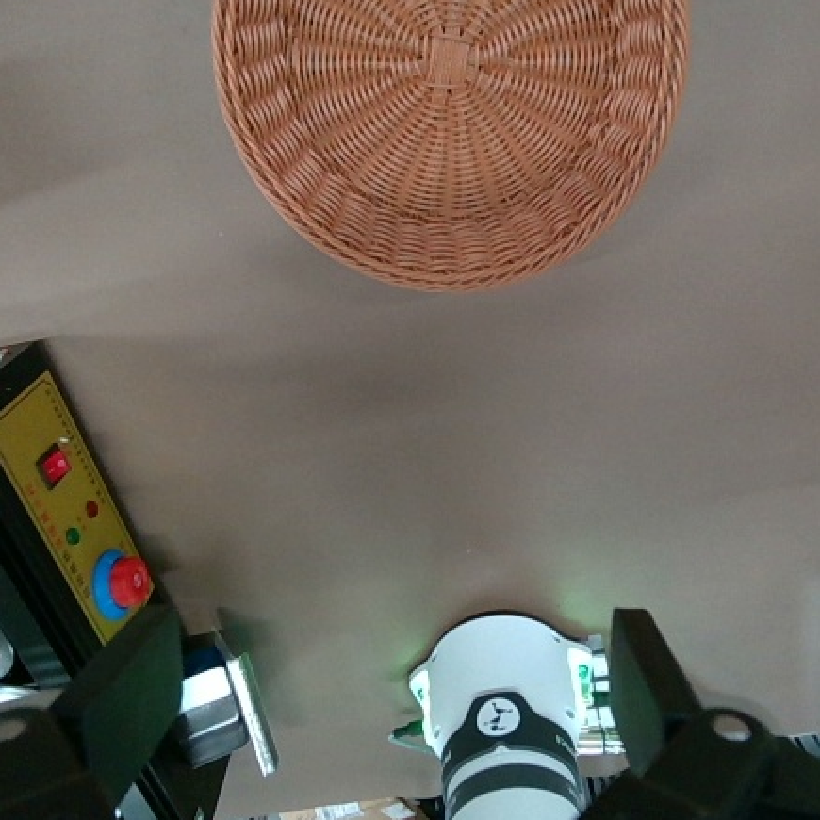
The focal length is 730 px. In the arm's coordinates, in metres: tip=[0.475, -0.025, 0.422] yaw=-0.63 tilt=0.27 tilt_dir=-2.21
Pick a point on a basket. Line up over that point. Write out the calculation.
Basket: at (451, 85)
Going straight down, the gripper lands at: (436, 223)
Offset right in the image ≈ 0.012 m
Offset up in the image ≈ 0.093 m
Image right, in the arm's axes = (cos(yaw), sin(yaw)) = (cos(-0.63), sin(-0.63)) = (0.808, -0.589)
Image up, in the arm's axes = (-sin(yaw), cos(yaw)) = (0.589, 0.808)
Move = offset right · image right + offset up · image up = 0.012 · (0.808, -0.589) + 0.093 · (0.589, 0.808) = (0.064, 0.068) m
Target = tip + move = (0.475, -0.025) + (0.064, 0.068) = (0.539, 0.043) m
Length of the move = √(0.064² + 0.068²) = 0.093 m
Already lined up (within 0.02 m)? 0.093 ≥ 0.02, so no
